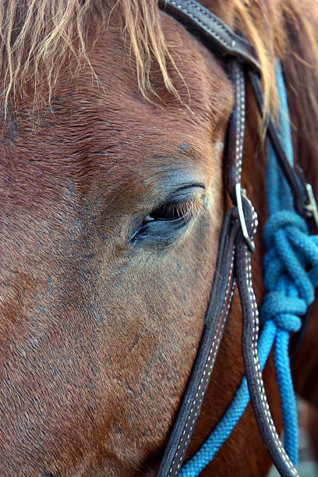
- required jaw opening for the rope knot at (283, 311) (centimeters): 3.4
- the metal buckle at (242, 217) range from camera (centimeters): 52.1
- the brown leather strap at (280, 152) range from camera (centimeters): 57.4
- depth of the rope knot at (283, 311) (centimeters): 53.5
